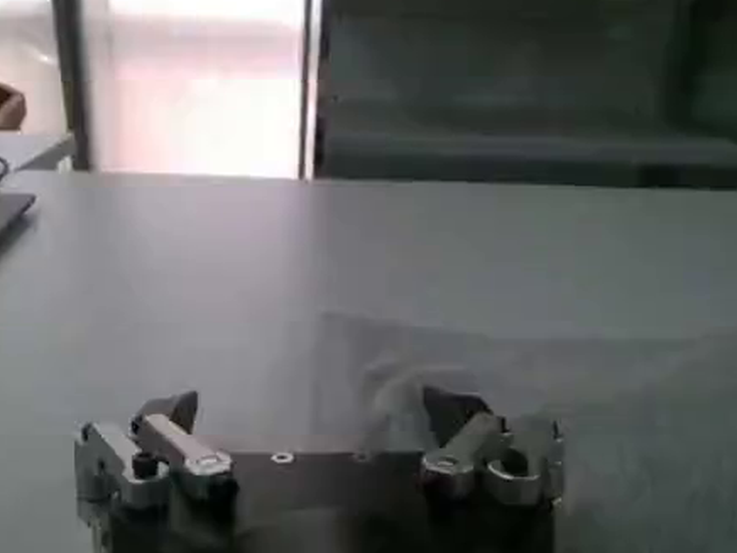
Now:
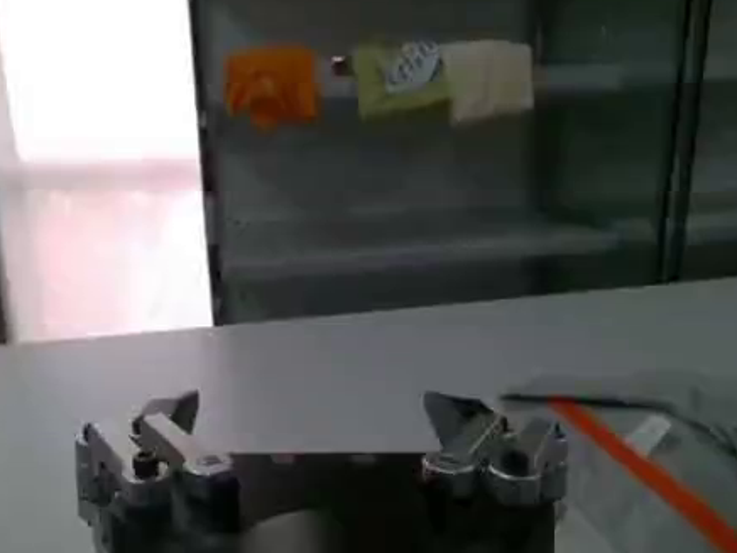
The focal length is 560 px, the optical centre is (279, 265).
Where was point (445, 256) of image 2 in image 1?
[562, 153]
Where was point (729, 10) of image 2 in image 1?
out of view
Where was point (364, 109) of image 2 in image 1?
out of view
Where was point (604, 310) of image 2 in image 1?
out of view
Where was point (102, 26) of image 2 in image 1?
out of view
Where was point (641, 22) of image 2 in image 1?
out of view
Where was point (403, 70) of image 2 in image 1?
out of view
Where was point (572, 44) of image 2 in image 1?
out of view
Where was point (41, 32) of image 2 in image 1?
out of view
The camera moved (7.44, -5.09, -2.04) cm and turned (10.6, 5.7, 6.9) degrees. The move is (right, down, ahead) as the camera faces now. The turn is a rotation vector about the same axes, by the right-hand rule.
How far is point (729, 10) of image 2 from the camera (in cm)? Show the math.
In image 1: out of view, so can't triangulate
Depth by eye: about 157.1 cm
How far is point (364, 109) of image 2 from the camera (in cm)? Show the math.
In image 1: out of view, so can't triangulate
Depth by eye: about 111.2 cm
